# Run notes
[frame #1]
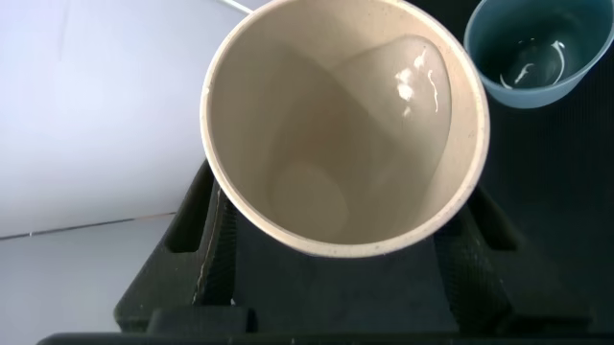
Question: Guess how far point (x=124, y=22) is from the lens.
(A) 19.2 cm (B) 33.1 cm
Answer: (B) 33.1 cm

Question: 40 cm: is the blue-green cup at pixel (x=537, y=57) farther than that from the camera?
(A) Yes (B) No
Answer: (B) No

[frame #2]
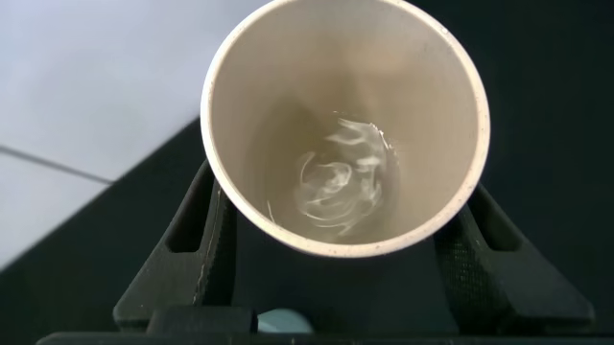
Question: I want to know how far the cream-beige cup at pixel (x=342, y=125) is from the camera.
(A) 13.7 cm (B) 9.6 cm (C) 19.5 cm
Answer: (A) 13.7 cm

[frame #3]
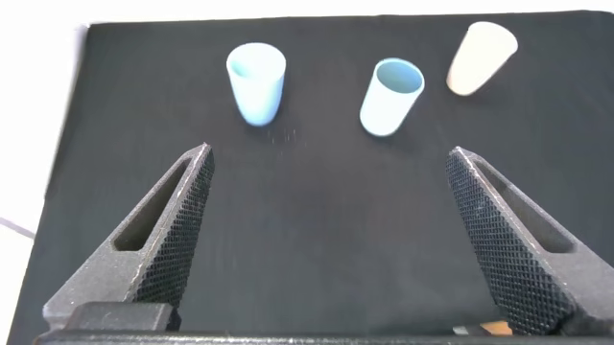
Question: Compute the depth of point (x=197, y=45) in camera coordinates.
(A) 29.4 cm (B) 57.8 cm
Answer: (B) 57.8 cm

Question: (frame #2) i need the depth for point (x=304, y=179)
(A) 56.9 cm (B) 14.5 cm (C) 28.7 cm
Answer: (B) 14.5 cm

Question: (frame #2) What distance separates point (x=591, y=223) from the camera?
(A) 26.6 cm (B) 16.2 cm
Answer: (A) 26.6 cm

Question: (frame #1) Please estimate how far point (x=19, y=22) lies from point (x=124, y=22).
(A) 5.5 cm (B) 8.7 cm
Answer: (B) 8.7 cm

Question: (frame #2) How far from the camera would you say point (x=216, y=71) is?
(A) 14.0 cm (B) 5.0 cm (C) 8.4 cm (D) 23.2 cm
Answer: (C) 8.4 cm

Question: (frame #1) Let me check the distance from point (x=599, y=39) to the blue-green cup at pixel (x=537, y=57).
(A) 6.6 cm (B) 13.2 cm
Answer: (A) 6.6 cm

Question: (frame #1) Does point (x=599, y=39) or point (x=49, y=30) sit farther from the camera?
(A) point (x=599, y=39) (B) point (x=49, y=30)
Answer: (B) point (x=49, y=30)

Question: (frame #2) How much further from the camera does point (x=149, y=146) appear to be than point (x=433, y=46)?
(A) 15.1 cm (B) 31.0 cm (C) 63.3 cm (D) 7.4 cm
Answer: (B) 31.0 cm

